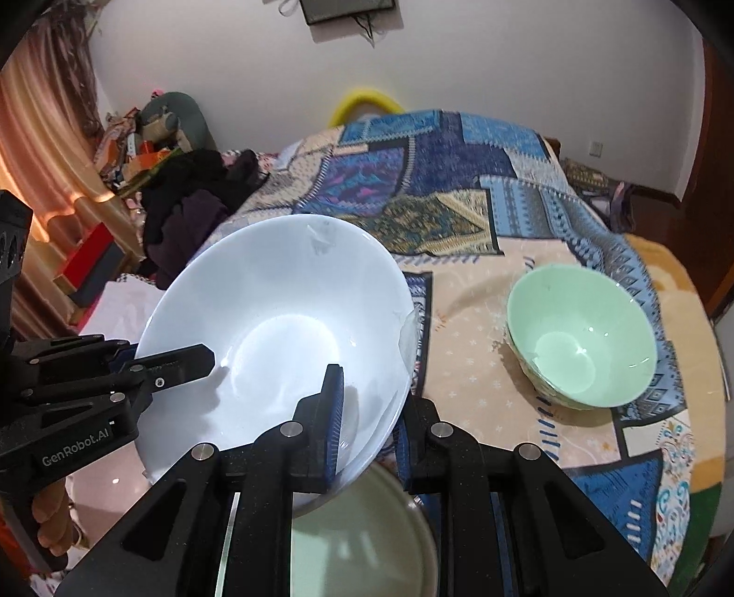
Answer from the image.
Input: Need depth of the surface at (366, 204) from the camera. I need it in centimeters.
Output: 44.5
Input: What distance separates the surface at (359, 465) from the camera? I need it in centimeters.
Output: 7.9
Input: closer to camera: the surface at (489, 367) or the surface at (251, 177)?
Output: surface at (489, 367)
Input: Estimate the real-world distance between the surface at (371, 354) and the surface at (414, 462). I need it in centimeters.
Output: 6.7
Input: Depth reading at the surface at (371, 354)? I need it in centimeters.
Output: 13.2
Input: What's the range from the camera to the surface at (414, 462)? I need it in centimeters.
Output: 6.7
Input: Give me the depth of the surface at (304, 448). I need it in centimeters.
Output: 7.1
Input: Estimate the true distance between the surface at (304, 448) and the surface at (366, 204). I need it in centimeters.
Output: 42.0
